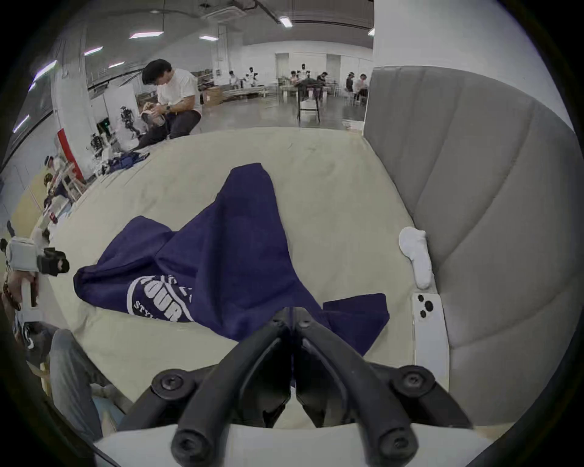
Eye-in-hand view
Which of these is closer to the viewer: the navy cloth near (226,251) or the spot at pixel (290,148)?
the navy cloth near (226,251)
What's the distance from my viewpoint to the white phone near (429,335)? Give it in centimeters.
about 19.5 cm
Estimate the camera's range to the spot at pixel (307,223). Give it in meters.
about 0.363 m
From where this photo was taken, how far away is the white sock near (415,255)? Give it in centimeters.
about 28.4 cm
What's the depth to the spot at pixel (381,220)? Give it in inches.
about 14.6 in
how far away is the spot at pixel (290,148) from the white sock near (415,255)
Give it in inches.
about 21.9 in
